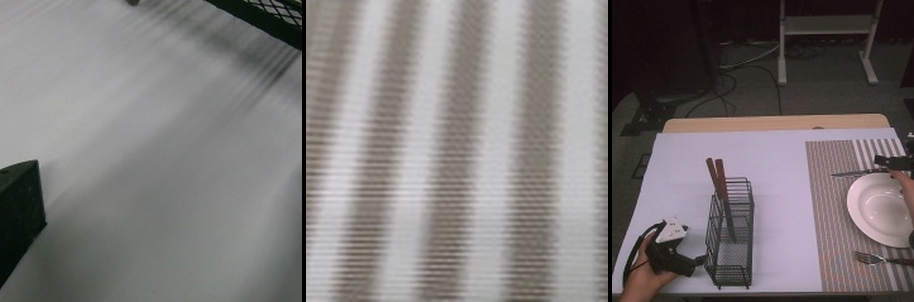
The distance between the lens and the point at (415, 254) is 18.2 cm.
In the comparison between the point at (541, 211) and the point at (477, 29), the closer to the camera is the point at (541, 211).
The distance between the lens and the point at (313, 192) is 19.8 cm.
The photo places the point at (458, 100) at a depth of 20.9 cm.
